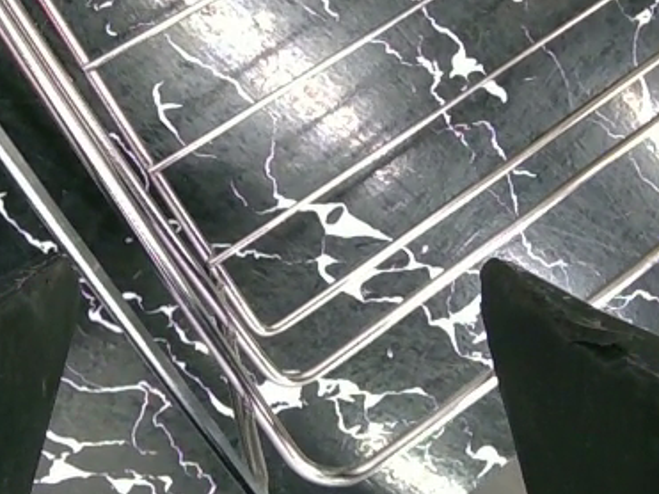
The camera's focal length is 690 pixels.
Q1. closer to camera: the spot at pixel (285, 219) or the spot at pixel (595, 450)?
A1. the spot at pixel (595, 450)

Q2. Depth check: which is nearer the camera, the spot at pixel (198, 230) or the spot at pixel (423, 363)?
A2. the spot at pixel (198, 230)

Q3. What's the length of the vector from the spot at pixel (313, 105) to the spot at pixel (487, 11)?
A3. around 0.069 metres

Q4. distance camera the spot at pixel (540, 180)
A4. around 0.257 metres

